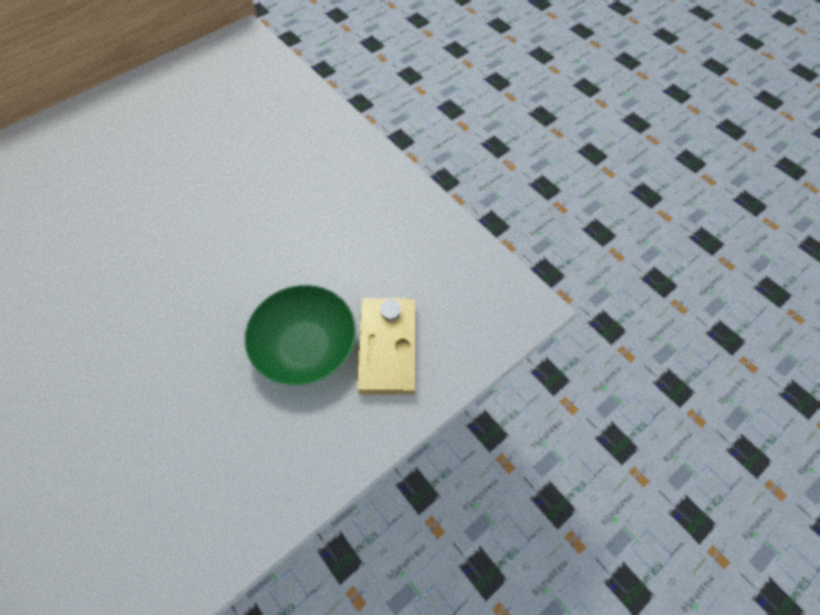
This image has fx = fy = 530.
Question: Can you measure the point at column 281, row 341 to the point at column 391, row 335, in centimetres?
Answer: ~19.0cm

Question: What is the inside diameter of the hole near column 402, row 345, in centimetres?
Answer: ~2.7cm

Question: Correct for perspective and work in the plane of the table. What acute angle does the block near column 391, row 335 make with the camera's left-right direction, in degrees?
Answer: ~90 deg

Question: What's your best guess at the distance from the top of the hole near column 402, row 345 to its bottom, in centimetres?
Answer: ~1.4cm

